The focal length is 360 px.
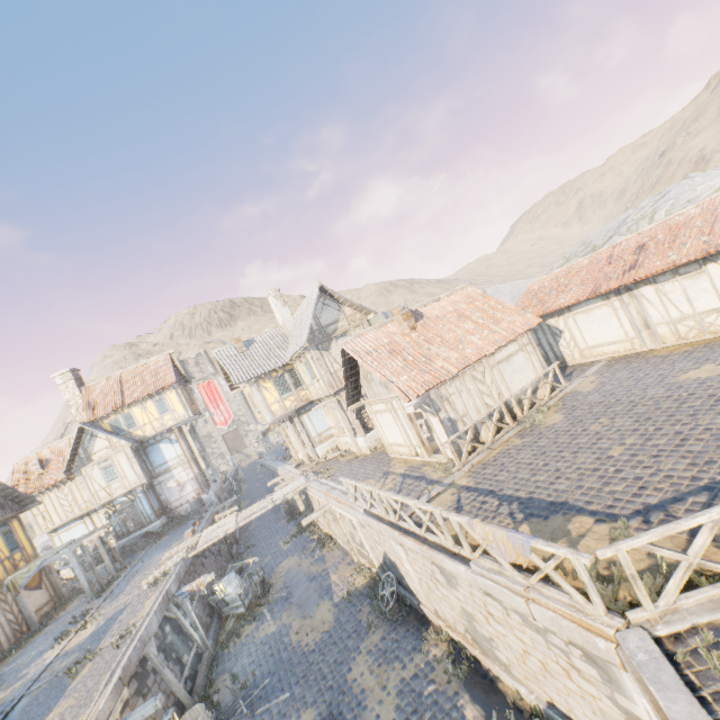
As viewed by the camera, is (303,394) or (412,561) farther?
(303,394)

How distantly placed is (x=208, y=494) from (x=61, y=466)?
11259 millimetres

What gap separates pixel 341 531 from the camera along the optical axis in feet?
54.5

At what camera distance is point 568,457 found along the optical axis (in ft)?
32.7

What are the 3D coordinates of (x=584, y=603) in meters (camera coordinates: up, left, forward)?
(-3.60, -3.31, 5.32)

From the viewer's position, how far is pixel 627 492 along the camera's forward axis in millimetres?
7559

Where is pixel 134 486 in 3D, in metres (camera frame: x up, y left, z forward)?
(-9.43, 16.80, 26.81)

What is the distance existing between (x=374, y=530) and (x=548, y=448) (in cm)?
650

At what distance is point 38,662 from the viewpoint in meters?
14.2

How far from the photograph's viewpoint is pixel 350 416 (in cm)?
2086

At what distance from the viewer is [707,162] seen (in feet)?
199

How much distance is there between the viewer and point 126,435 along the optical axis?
90.3 ft

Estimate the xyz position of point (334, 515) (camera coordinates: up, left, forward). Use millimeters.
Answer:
(-7202, 1170, 16641)

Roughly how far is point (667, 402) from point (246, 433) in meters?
61.4

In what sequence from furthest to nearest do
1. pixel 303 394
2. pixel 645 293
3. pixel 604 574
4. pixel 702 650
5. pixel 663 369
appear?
pixel 303 394
pixel 645 293
pixel 663 369
pixel 604 574
pixel 702 650

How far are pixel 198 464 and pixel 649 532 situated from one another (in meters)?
32.4

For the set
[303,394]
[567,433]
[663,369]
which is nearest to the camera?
[567,433]

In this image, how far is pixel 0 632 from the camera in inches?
672

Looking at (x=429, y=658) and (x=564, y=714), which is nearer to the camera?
(x=564, y=714)

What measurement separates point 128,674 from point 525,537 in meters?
12.5

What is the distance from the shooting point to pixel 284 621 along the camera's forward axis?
14.9 m

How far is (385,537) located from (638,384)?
395 inches
